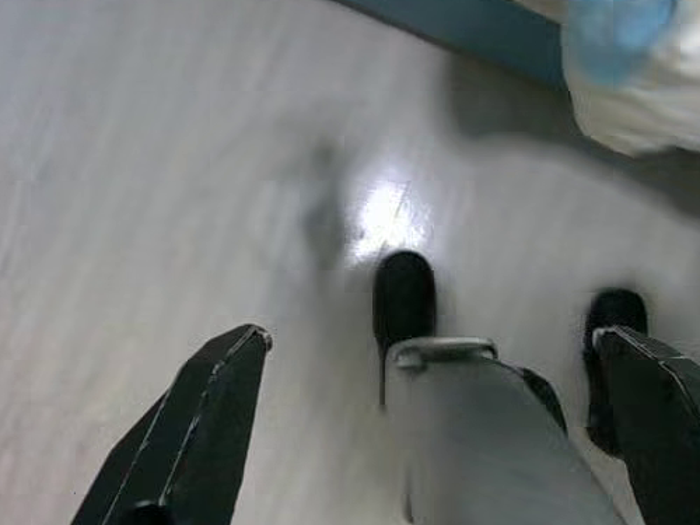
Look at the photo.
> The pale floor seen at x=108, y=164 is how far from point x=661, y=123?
Roughly 55.0 centimetres.
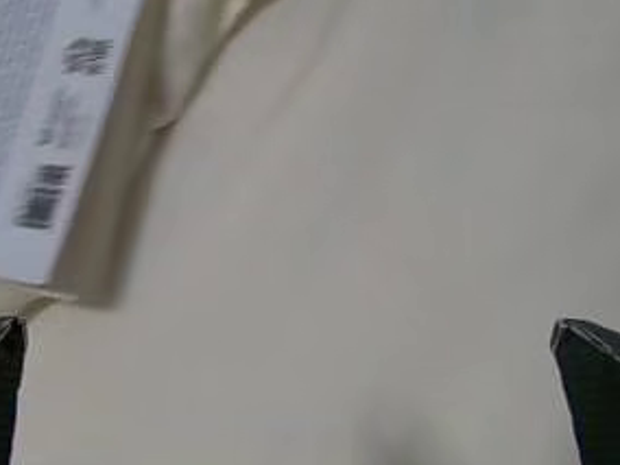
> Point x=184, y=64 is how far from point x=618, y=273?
Roughly 16.9 centimetres.
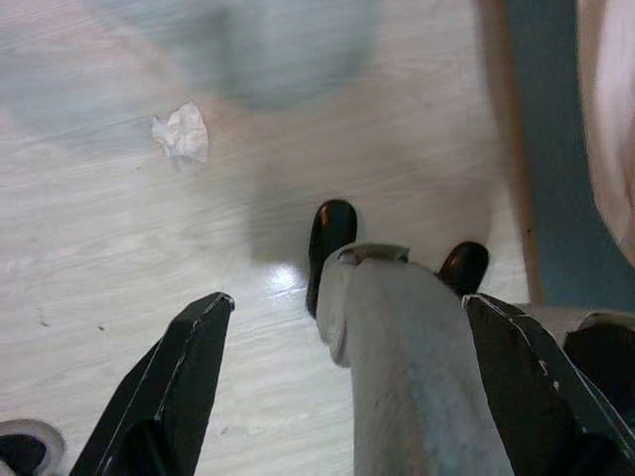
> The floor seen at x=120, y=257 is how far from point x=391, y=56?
Roughly 50.7 centimetres.
